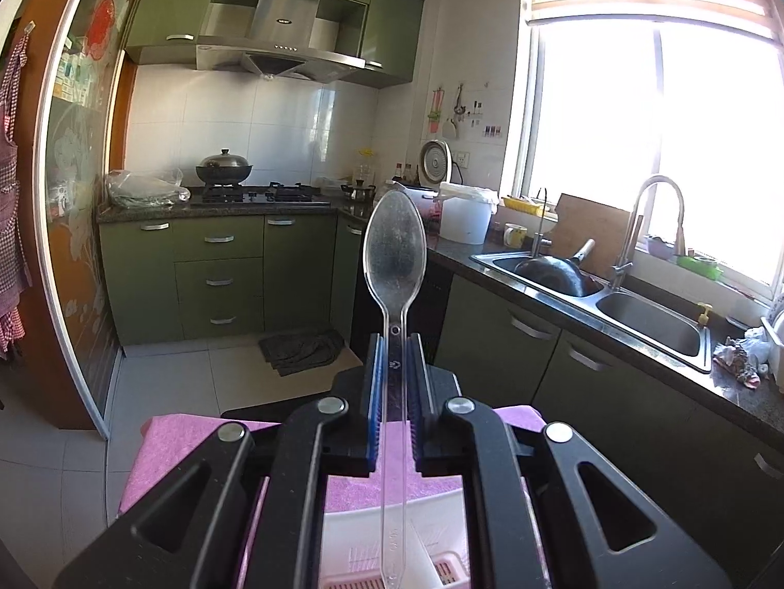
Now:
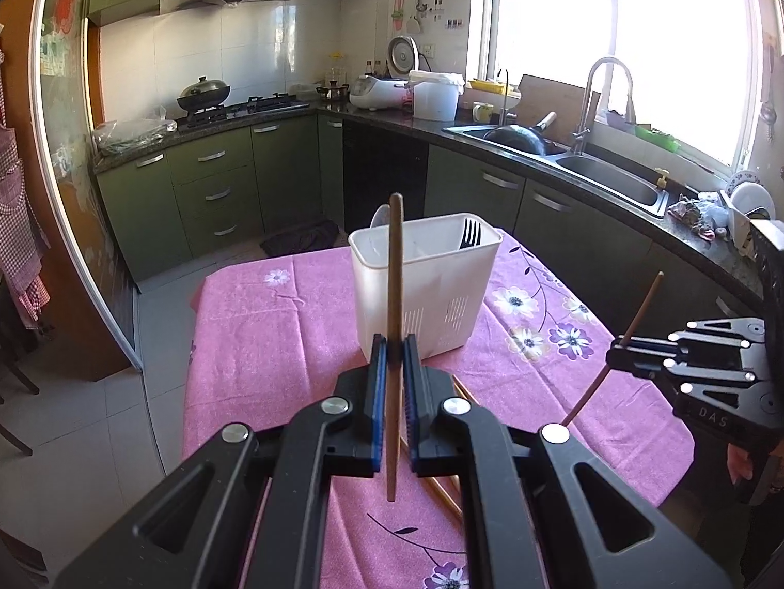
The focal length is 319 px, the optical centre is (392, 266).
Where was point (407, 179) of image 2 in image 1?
[423, 313]
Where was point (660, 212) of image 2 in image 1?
[706, 364]
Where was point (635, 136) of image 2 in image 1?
[677, 265]
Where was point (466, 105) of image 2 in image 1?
[497, 226]
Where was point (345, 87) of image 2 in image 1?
[372, 188]
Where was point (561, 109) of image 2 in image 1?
[599, 235]
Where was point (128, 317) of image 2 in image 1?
[105, 379]
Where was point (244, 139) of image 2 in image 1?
[255, 229]
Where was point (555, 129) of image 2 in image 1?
[593, 259]
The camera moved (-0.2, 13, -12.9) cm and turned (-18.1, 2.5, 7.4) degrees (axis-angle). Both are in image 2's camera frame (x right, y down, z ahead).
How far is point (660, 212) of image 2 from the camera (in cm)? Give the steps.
Same point in image 1: (706, 364)
Lens distortion: too large to triangulate
Depth: about 62.3 cm
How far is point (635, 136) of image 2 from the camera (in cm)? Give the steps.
Same point in image 1: (677, 265)
Lens distortion: too large to triangulate
Depth: about 89.3 cm
